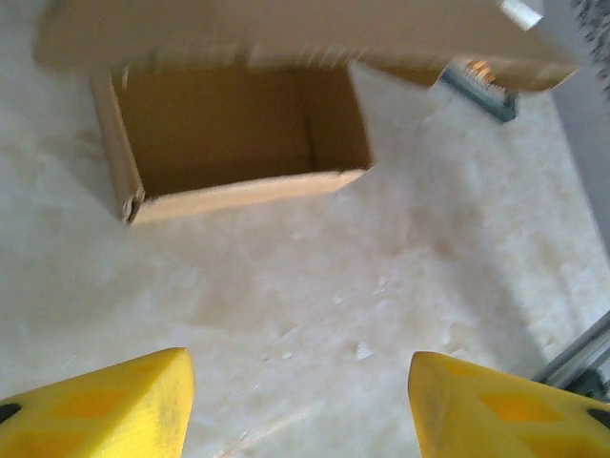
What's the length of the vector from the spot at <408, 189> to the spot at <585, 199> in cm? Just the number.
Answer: 36.1
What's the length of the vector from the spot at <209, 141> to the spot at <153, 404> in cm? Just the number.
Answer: 20.1
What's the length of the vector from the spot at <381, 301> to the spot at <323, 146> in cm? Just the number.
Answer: 12.7
